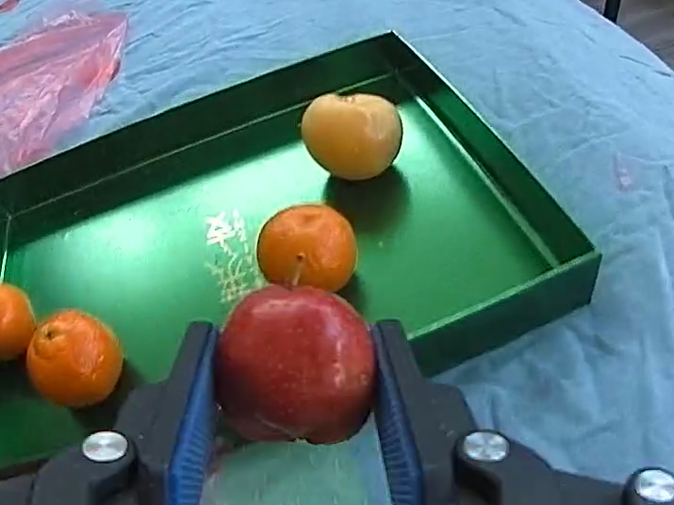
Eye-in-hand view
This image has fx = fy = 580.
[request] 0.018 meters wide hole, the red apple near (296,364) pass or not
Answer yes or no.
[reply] no
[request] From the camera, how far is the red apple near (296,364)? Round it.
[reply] 10 centimeters
